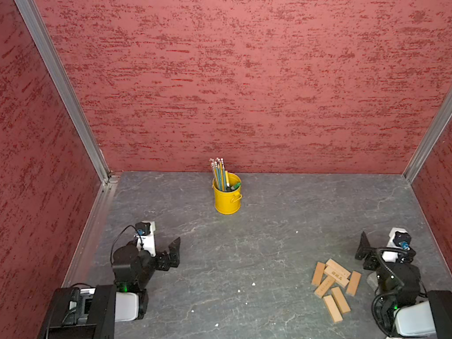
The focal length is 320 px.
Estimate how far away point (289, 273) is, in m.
0.976
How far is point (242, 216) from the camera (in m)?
1.113
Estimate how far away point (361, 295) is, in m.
0.932
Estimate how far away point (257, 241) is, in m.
1.048
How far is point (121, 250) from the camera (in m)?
0.746
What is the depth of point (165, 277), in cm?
96.4
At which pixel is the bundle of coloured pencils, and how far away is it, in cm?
(222, 179), 105.3 cm
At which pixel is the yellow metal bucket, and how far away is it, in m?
(227, 202), 1.063 m
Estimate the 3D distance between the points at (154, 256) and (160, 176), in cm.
47.1
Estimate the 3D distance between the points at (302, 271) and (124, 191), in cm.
70.7
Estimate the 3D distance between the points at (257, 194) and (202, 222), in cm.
23.3
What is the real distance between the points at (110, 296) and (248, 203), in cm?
67.9
